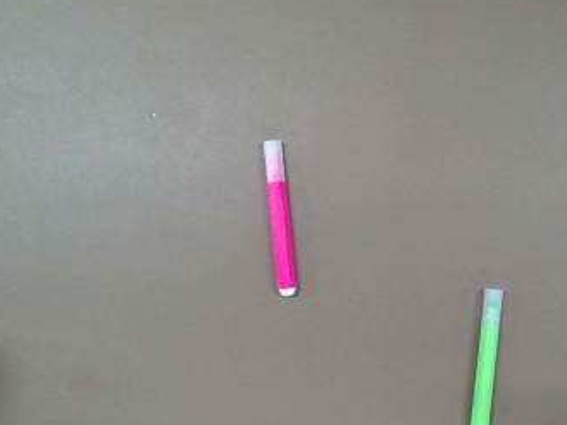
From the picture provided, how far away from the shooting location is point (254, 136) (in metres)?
0.588

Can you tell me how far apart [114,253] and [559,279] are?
38.8cm

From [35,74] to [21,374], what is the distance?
0.867 ft

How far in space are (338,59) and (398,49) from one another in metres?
0.052

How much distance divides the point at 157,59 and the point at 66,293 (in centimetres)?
22.0

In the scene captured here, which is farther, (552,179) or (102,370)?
(102,370)

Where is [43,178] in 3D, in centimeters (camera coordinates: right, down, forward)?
(-20.7, -2.8, 61.0)

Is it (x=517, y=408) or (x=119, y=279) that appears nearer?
(x=517, y=408)

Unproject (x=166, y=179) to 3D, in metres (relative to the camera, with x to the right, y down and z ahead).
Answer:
(-0.100, -0.027, 0.597)

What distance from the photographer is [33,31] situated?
0.613m

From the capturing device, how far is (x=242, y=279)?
587 millimetres

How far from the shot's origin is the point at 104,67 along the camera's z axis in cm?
60.5

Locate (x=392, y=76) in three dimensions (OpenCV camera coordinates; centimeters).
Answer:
(9.3, -11.5, 57.4)

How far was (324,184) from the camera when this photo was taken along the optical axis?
57.9cm

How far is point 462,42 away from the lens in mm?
567

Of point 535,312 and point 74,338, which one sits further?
point 74,338

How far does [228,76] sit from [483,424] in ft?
1.219

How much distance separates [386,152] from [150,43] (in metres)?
0.222

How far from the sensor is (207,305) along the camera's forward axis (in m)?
0.590

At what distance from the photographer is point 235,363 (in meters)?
0.586

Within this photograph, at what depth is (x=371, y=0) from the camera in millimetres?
577
